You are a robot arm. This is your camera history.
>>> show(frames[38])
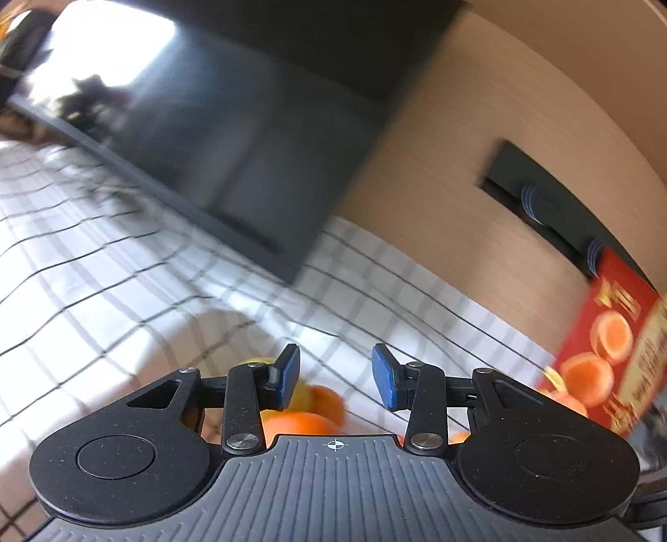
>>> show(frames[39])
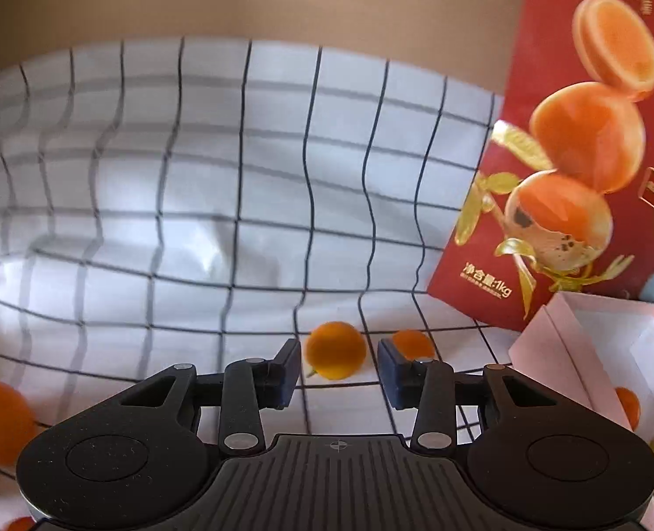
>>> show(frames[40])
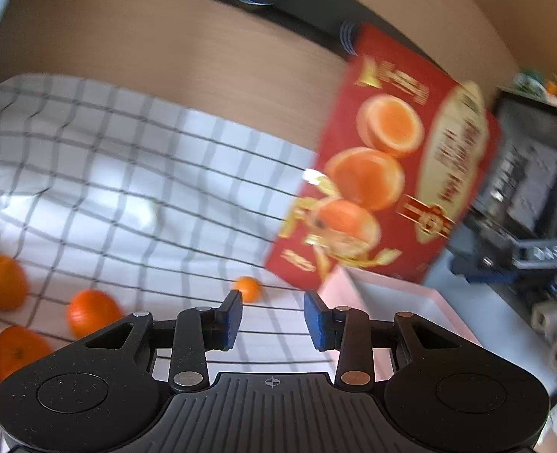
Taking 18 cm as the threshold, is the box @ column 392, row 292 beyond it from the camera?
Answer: Yep
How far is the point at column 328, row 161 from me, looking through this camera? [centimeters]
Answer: Approximately 32.3 cm
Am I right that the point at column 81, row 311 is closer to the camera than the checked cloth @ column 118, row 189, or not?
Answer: Yep
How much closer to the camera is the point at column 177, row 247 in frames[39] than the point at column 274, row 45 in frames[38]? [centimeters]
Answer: 9.5 cm
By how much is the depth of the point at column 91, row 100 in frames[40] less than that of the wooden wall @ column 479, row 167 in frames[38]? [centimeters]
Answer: 12.6 cm
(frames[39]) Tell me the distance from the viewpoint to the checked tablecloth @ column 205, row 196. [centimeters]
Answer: Approximately 17.9 cm
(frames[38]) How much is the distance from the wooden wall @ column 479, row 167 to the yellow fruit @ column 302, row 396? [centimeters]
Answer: Approximately 37.8 cm
